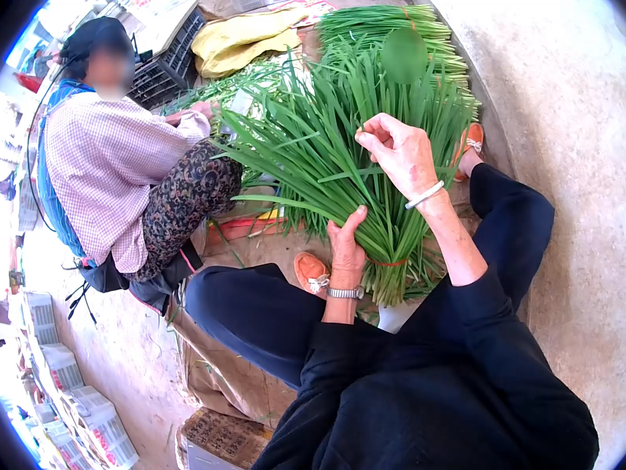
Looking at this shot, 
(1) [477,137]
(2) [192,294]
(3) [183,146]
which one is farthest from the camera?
(1) [477,137]

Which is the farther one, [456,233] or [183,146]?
[183,146]

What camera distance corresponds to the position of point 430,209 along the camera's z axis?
0.253 m

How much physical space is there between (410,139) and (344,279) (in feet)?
0.801

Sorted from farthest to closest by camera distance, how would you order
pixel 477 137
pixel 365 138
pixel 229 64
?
1. pixel 229 64
2. pixel 477 137
3. pixel 365 138

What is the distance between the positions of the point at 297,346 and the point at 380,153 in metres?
0.316

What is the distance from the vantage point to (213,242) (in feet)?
2.651

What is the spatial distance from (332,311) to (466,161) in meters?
0.596

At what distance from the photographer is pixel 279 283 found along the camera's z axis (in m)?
0.387

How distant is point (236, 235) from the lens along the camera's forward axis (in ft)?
2.604

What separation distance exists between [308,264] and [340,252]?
0.344 meters

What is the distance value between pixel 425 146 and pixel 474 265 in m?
0.162

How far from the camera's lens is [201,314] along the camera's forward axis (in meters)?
0.322

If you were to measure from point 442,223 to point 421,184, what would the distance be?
2.08 inches

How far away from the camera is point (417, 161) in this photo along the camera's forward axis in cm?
24.8

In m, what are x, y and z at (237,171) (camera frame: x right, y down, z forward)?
(-0.142, -0.117, 0.420)

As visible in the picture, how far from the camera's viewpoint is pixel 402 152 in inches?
10.04

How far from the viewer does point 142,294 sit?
0.619 m

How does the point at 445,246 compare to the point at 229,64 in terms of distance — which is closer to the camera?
the point at 445,246

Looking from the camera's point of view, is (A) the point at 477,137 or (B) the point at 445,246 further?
(A) the point at 477,137

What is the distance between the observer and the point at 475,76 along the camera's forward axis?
56.4 centimetres

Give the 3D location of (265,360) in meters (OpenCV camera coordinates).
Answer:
(-0.079, 0.202, 0.346)

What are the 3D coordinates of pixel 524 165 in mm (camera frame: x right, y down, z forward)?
(602, -206, 467)
